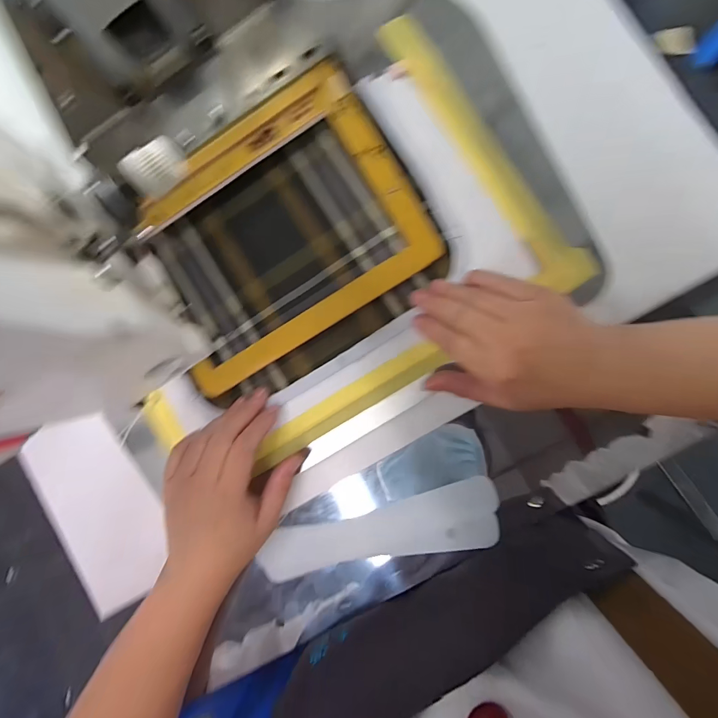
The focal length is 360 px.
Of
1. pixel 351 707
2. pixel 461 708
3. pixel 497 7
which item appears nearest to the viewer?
pixel 461 708

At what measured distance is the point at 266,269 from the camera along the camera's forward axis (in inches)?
11.68

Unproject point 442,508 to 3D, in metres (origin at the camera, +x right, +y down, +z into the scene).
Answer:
(0.066, 0.117, 0.280)

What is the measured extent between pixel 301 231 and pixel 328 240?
2.4 cm

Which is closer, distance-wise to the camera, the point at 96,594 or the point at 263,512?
the point at 263,512

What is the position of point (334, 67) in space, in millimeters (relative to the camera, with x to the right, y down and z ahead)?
(-18, -220, 269)

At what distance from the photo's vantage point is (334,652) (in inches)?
10.25

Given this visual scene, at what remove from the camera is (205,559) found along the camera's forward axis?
0.834 ft

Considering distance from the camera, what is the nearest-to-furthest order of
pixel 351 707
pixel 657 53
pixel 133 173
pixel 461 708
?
1. pixel 133 173
2. pixel 461 708
3. pixel 351 707
4. pixel 657 53

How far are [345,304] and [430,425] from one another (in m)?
0.115

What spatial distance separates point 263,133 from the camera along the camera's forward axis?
275mm

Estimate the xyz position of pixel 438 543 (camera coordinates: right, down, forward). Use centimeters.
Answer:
(6.3, 14.6, 28.2)

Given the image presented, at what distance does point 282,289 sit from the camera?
297 mm

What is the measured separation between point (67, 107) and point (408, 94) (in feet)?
0.805

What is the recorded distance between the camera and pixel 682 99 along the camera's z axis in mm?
253

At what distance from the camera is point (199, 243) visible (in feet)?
0.996

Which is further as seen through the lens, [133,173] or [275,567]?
[275,567]

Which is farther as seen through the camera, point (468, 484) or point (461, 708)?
point (468, 484)

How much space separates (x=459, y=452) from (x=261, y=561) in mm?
282

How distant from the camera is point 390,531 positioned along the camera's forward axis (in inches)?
11.38

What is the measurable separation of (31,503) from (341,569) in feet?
0.926

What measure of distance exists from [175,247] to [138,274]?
0.154m

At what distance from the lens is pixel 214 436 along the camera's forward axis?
262 mm
